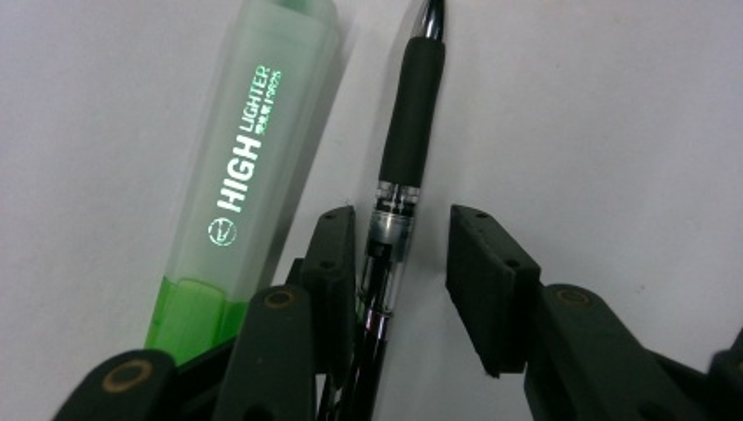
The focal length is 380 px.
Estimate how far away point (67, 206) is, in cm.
11.0
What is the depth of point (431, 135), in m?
0.110
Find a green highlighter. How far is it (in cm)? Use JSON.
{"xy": [256, 144], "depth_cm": 9.7}
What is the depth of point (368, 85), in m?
0.109
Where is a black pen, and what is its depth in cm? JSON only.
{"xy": [405, 146], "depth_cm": 10.2}
